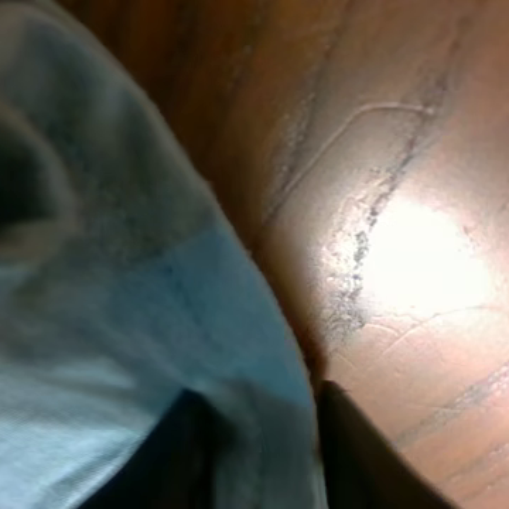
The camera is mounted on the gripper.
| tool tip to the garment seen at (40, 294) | 49 mm |
